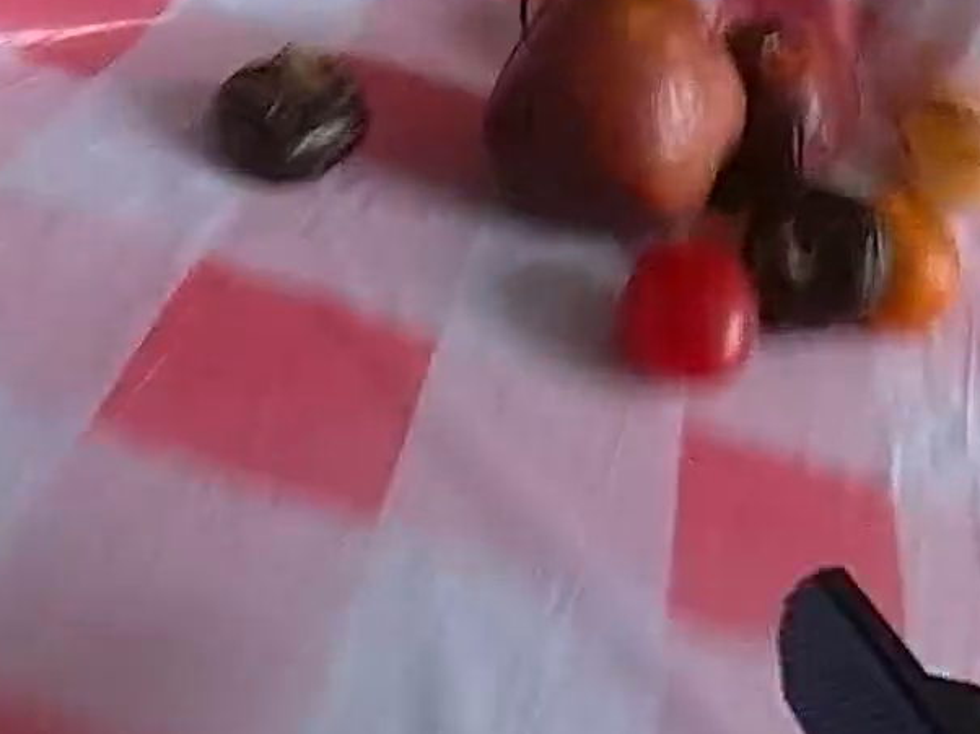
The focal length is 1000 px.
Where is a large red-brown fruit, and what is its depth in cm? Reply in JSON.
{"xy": [617, 100], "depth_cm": 21.9}
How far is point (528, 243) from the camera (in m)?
0.249
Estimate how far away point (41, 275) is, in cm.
20.7
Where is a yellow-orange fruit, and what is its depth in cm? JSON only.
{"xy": [958, 147], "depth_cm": 29.0}
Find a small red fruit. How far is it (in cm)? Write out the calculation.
Position in the image: (684, 306)
Endpoints: (686, 238), (686, 378)
Size in the image = 378 − 238 = 140 px
True size ≈ 3.1 cm
Distance = focal length × true size / size in the image = 1000 × 3.1 / 140 = 22.1 cm
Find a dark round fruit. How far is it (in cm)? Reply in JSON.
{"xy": [821, 257], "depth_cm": 22.1}
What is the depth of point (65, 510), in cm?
16.6
